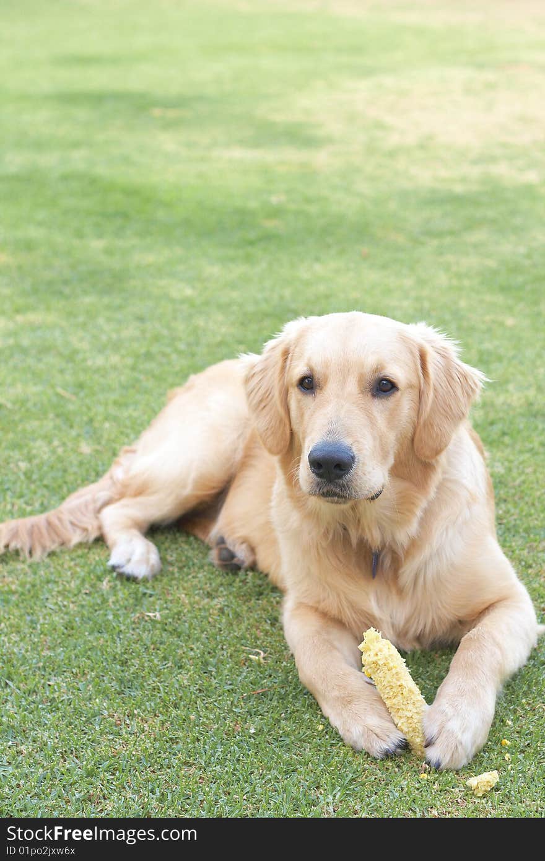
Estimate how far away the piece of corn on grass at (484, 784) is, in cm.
272.9
